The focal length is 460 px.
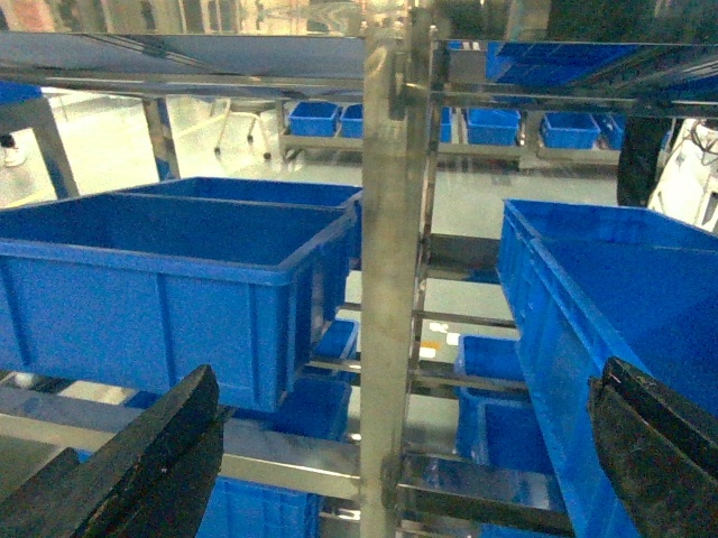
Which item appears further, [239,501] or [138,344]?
[239,501]

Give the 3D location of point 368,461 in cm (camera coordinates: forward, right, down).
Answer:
(41.2, -0.2, 16.6)

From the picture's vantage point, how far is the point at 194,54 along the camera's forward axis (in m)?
0.376

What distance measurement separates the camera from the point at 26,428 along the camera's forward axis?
1.642 feet

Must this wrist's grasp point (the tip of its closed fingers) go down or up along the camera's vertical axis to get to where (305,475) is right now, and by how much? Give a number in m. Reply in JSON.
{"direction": "down", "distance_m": 0.168}

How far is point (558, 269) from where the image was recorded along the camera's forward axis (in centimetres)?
50.1

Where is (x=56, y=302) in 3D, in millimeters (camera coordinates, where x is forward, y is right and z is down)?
(500, -350, 24)

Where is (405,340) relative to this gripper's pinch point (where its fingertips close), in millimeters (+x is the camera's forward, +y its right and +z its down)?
(235, 17, 22)

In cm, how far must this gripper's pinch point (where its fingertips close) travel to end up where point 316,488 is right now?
39.8

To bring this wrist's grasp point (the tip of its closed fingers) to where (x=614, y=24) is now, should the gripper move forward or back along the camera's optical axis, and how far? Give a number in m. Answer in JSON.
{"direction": "forward", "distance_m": 0.124}

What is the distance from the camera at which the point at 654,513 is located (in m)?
0.081

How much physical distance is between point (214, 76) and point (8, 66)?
274 mm

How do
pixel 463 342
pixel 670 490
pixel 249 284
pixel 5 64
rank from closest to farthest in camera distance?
1. pixel 670 490
2. pixel 249 284
3. pixel 5 64
4. pixel 463 342

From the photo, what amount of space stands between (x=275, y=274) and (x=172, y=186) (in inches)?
29.44

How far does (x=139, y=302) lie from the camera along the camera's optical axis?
47.3 centimetres

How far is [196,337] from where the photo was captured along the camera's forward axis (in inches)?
18.85

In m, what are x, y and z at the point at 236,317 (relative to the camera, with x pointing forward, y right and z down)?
(0.458, -0.136, 0.038)

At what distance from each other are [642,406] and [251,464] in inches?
17.13

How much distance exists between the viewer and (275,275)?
428mm

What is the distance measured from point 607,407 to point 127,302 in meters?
0.491

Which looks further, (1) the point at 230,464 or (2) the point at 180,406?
(1) the point at 230,464

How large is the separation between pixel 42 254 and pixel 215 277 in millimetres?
197

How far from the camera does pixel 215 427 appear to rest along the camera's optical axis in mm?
95

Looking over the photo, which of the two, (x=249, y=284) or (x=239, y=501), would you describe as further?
(x=239, y=501)

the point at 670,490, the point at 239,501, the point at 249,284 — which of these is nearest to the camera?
the point at 670,490

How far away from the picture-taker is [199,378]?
0.089 meters

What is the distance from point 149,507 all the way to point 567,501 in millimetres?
401
